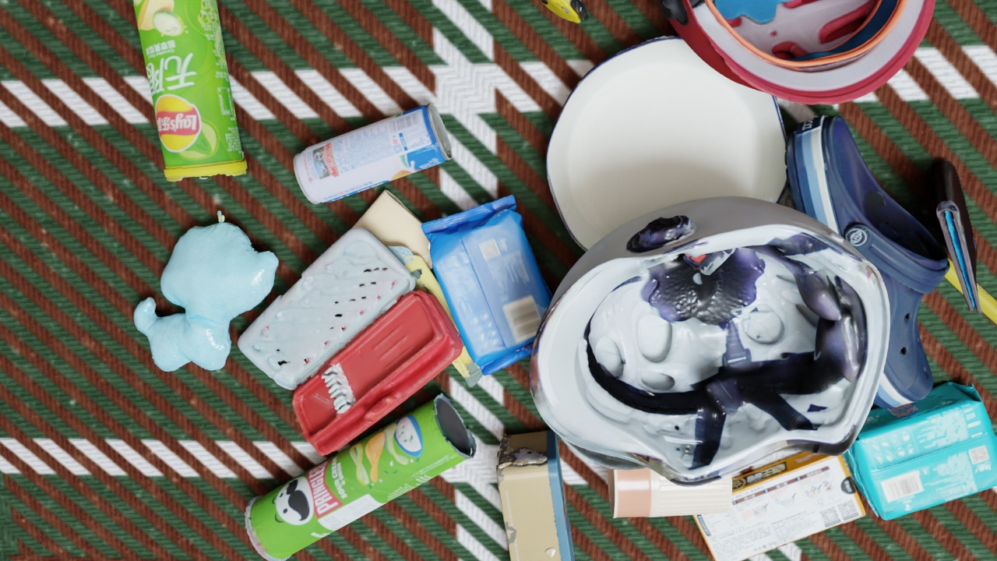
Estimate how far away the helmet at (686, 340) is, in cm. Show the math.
Opposite edges: (534, 343), (889, 343)
Actual size ≈ 28.0 cm
Apparent size = 889 - 534 = 355 px
Focal length ≈ 710 px
Distance from the camera = focal length × actual size / apparent size = 710 × 28.0 / 355 = 56.0 cm
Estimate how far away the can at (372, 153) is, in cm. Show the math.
Opposite edges: (297, 182), (445, 130)
Actual size ≈ 14.1 cm
Apparent size = √((445 - 297)² + (182 - 130)²) = 157 px
Distance from the camera = focal length × actual size / apparent size = 710 × 14.1 / 157 = 63.8 cm
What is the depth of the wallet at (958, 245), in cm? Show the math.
Opposite edges: (938, 159), (977, 312)
Actual size ≈ 13.0 cm
Apparent size = √((977 - 938)² + (312 - 159)²) = 158 px
Distance from the camera = focal length × actual size / apparent size = 710 × 13.0 / 158 = 58.4 cm
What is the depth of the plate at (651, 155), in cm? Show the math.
Opposite edges: (546, 175), (781, 116)
Actual size ≈ 21.3 cm
Apparent size = √((781 - 546)² + (175 - 116)²) = 242 px
Distance from the camera = focal length × actual size / apparent size = 710 × 21.3 / 242 = 62.5 cm
